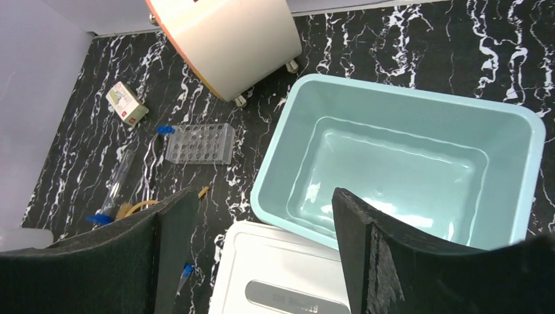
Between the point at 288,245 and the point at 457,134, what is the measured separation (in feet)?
0.986

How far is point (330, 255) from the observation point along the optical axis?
443 mm

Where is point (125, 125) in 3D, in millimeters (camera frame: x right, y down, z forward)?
(-372, -83, 691)

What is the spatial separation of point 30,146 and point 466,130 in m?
0.995

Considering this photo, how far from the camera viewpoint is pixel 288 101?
15.54 inches

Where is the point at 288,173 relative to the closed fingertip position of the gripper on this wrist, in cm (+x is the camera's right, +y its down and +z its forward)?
(2.5, 0.2, 28.6)

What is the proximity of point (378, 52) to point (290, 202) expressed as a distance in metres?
0.330

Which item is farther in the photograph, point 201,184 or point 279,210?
point 201,184

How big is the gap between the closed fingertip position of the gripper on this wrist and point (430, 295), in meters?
0.099

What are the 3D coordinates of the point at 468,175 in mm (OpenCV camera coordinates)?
(282, 23, 417)

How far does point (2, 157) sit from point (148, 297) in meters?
0.894

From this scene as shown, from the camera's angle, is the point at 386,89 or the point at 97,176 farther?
the point at 97,176

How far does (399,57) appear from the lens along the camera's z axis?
518 millimetres

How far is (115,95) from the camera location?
68.4 cm

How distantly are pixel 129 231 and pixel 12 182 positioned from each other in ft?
2.983

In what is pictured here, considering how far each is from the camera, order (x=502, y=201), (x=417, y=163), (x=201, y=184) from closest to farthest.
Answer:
(x=502, y=201) < (x=417, y=163) < (x=201, y=184)

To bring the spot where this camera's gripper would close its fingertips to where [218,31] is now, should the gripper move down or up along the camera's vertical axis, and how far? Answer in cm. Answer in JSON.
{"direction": "up", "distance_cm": 20.0}

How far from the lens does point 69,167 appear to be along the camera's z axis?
0.712 m

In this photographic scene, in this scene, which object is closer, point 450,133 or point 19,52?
point 450,133

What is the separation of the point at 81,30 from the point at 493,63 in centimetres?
104.9

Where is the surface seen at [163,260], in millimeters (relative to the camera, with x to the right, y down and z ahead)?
(-42, 37, 104)

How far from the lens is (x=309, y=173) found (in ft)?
1.643

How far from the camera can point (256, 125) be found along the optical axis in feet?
1.875

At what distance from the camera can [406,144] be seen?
45.4 centimetres

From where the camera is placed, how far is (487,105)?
12.33 inches

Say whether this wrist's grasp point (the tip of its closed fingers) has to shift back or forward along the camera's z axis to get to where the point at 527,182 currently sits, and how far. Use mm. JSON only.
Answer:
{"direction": "forward", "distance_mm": 130}

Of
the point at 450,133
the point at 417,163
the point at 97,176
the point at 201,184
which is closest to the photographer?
the point at 450,133
